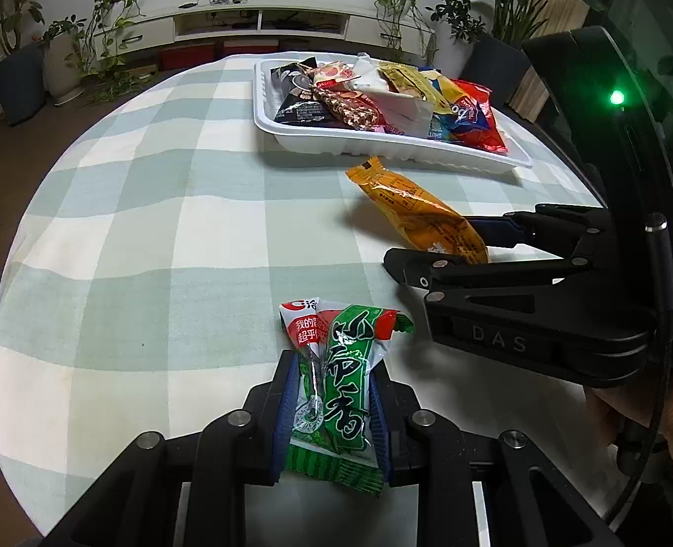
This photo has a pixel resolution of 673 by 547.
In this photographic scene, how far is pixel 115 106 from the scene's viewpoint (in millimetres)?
1209

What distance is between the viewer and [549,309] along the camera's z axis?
9.1 centimetres

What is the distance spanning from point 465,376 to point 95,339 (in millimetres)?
213

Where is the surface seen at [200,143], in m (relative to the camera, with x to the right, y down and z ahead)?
(-0.119, -0.116, 0.232)

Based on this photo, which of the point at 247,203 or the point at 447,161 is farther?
the point at 447,161

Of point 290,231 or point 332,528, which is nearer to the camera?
point 332,528

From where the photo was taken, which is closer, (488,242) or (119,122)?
(488,242)

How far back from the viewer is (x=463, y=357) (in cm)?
16.6

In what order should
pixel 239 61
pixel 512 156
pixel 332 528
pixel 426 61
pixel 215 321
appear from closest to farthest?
1. pixel 332 528
2. pixel 215 321
3. pixel 512 156
4. pixel 239 61
5. pixel 426 61

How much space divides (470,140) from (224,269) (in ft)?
0.999

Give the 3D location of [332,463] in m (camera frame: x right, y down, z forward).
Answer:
(-0.001, 0.075, 0.104)

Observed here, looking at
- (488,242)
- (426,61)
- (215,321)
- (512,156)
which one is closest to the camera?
(215,321)

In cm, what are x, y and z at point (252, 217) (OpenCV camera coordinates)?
(-5.6, -3.8, 19.6)

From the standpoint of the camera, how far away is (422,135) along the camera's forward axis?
25.1 centimetres

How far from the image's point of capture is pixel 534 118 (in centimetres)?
213.2

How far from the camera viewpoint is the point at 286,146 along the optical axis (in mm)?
237

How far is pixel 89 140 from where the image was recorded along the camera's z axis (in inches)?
8.65

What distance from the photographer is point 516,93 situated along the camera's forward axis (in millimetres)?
2096

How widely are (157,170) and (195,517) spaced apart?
24.0 cm

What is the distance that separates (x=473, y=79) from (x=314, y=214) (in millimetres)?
2509

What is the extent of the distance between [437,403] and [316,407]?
0.245 feet

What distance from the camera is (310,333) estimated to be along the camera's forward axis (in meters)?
0.130

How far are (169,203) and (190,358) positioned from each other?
115 mm
